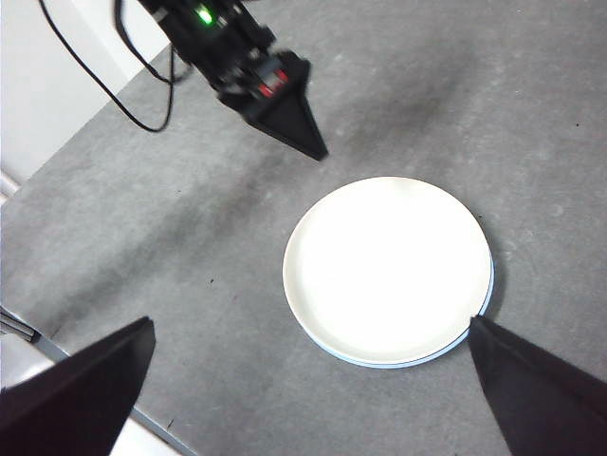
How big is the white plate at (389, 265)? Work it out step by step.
True span: about 19.9 cm
Opposite edges: (297, 318), (479, 226)
Span in the image = sqrt((479 - 297)^2 + (318 - 226)^2) = 204 px
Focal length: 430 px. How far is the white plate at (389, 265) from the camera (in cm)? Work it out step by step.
Distance = focal length * true span / span in the image = 430 * 19.9 / 204 = 41.9 cm
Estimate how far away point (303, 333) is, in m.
0.436
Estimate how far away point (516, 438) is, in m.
0.099
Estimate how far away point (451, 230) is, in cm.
43.9
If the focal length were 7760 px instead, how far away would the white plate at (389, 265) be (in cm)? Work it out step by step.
Distance = focal length * true span / span in the image = 7760 * 19.9 / 204 = 757.0 cm
